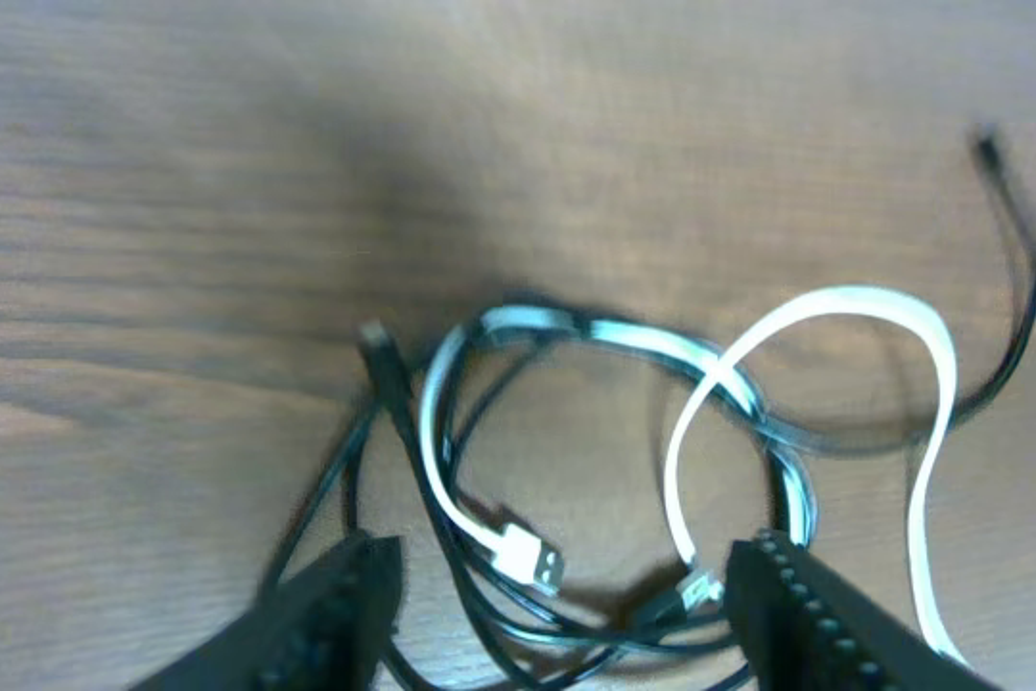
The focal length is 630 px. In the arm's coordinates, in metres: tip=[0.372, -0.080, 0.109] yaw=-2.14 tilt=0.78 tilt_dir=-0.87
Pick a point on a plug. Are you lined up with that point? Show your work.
Plug: pixel (528, 559)
Where the gripper would land if lowered vertically: (462, 542)
Error right in the picture ≈ 0.023 m
Error up in the picture ≈ -0.006 m
Picture right, in the arm's axes = (cos(yaw), sin(yaw)) = (cos(-2.14), sin(-2.14)) = (-0.539, -0.842)
Picture up, in the arm's axes = (-sin(yaw), cos(yaw)) = (0.842, -0.539)
Move = error right × picture right + error up × picture up = 0.023 × (-0.539, -0.842) + (-0.006) × (0.842, -0.539) = (-0.017, -0.016) m
Target = tip + move = (0.372, -0.080) + (-0.017, -0.016) = (0.355, -0.096) m
Distance to move = √((-0.017)² + (-0.016)²) = 0.023 m
Lined up (within 0.02 m)? 0.023 ≥ 0.02, so no
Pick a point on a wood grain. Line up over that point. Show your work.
Wood grain: pixel (254, 173)
Where the gripper would land if lowered vertically: (462, 542)
Error right in the picture ≈ -0.079 m
Error up in the picture ≈ 0.124 m
Picture right, in the arm's axes = (cos(yaw), sin(yaw)) = (cos(-2.14), sin(-2.14)) = (-0.539, -0.842)
Picture up, in the arm's axes = (-sin(yaw), cos(yaw)) = (0.842, -0.539)
Move = error right × picture right + error up × picture up = -0.079 × (-0.539, -0.842) + 0.124 × (0.842, -0.539) = (0.147, 0.000) m
Target = tip + move = (0.372, -0.080) + (0.147, 0.000) = (0.519, -0.080) m
Distance to move = √(0.147² + 0.000²) = 0.147 m
Already lined up (within 0.02 m)? 0.147 ≥ 0.02, so no
